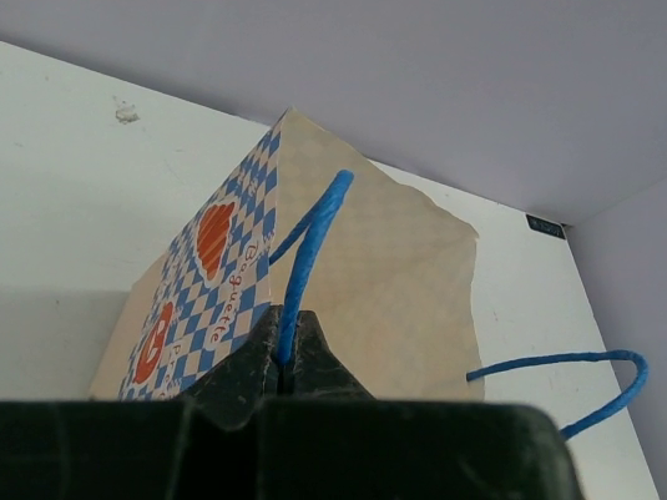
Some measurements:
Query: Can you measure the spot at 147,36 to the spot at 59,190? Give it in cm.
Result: 20.1
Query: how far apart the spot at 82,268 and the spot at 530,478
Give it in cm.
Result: 48.9
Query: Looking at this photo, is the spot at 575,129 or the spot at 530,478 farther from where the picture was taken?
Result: spot at 575,129
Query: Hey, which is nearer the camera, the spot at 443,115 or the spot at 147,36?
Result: spot at 147,36
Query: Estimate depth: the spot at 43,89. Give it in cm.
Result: 51.4
